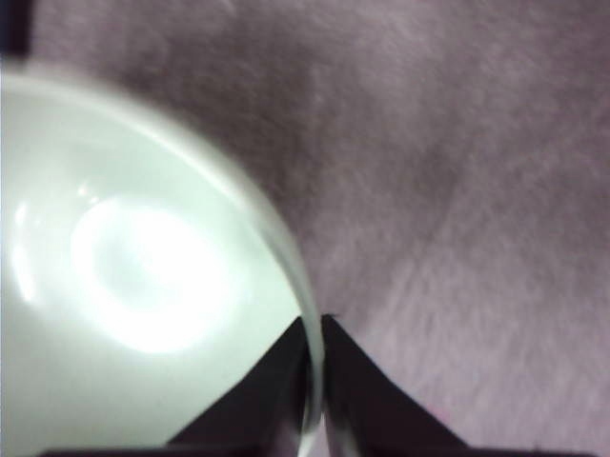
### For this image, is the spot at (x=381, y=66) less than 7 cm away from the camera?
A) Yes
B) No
B)

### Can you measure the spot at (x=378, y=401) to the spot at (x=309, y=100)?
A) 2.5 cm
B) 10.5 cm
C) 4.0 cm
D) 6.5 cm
B)

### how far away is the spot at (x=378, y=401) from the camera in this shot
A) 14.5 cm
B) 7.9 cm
B)

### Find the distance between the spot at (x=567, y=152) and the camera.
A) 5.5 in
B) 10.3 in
A)

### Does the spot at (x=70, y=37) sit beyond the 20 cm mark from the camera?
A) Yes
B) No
B)

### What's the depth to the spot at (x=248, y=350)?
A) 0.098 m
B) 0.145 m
B)

